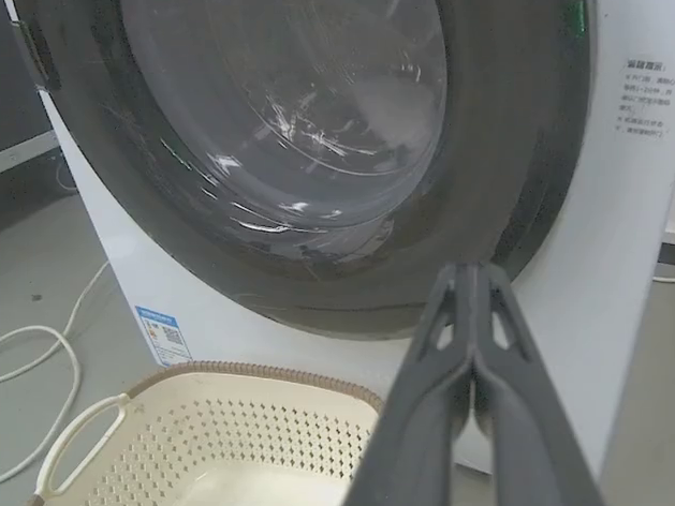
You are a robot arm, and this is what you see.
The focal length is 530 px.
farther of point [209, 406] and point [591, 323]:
point [209, 406]
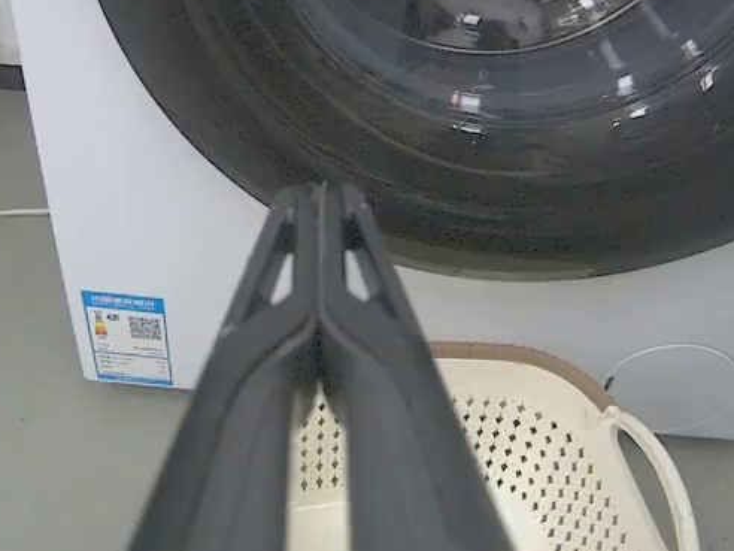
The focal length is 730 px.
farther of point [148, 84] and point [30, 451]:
point [30, 451]
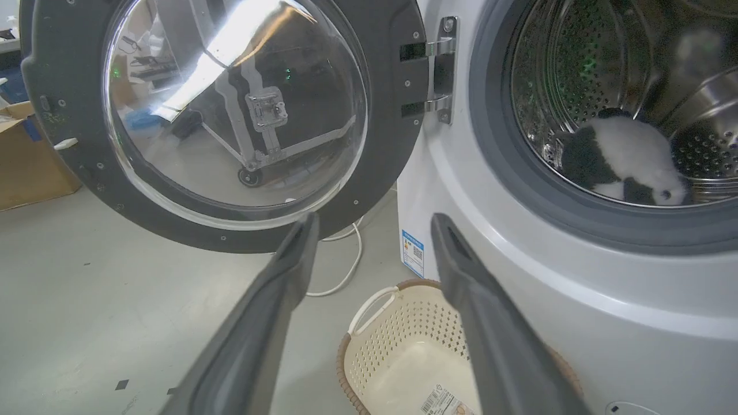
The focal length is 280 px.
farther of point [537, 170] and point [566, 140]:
point [566, 140]
